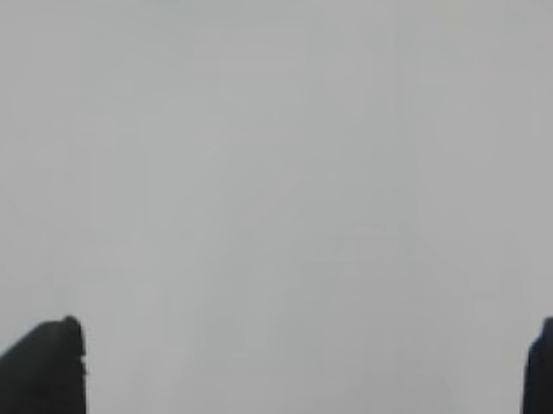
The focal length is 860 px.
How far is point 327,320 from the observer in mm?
361

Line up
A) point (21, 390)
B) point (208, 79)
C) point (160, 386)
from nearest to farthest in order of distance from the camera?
point (21, 390)
point (160, 386)
point (208, 79)

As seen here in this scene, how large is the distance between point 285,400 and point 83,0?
24.7 cm

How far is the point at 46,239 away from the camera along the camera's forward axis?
377 mm

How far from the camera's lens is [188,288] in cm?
36.7

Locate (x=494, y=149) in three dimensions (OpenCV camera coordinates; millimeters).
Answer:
(106, -28, 416)

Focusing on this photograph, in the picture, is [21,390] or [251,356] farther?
[251,356]

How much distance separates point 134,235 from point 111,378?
0.07 meters

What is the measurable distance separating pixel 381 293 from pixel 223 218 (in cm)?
7.8

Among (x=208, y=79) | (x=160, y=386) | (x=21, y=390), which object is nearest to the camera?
(x=21, y=390)

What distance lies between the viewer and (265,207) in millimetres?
392

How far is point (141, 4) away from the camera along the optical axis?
1.519 ft

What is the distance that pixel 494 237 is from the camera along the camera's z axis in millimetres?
387

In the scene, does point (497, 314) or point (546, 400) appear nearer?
point (546, 400)

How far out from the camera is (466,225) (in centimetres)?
39.0

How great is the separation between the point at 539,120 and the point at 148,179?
0.20m

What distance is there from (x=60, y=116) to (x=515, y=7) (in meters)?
0.25

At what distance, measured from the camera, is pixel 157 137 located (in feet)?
1.35

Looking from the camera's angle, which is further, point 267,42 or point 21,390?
point 267,42

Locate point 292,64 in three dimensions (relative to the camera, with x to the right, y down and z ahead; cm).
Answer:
(0.8, -7.4, 44.3)

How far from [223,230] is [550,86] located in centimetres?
19.0

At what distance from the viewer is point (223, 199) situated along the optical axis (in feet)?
1.29

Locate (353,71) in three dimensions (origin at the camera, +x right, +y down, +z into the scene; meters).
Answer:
(0.040, -0.071, 0.443)
